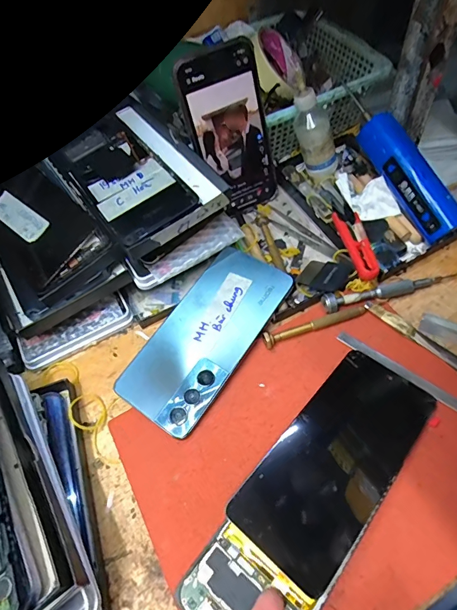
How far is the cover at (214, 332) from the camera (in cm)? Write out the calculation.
Edges: (262, 262), (145, 416)
Physical span across the view ≈ 16.2 cm
Apparent span = √((262 - 145)² + (416 - 262)²) = 193 px
Focal length ≈ 400 px
Depth = focal length × physical span / apparent span = 400 × 16.2 / 193 = 33.6 cm
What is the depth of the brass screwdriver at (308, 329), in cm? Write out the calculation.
Edges: (264, 342), (363, 305)
Physical span across the view ≈ 8.9 cm
Apparent span = √((363 - 264)² + (342 - 305)²) = 106 px
Depth = focal length × physical span / apparent span = 400 × 8.9 / 106 = 33.6 cm
